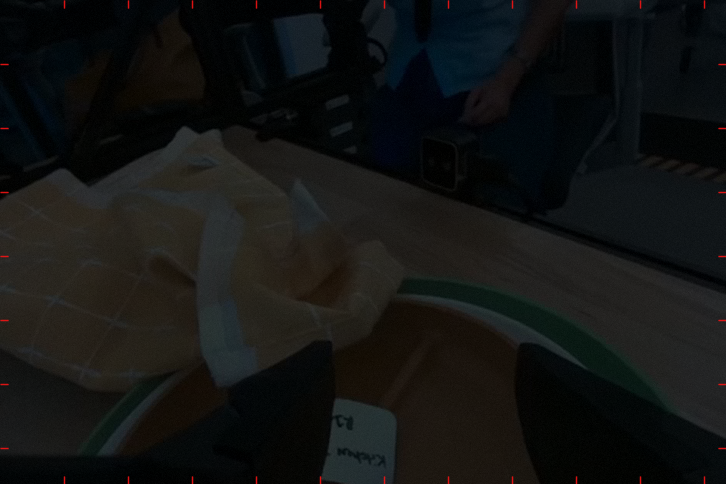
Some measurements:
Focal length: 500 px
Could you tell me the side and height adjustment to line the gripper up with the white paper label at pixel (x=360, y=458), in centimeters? left 1.2; down 8.8
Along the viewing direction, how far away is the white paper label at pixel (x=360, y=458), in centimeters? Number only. 21.3
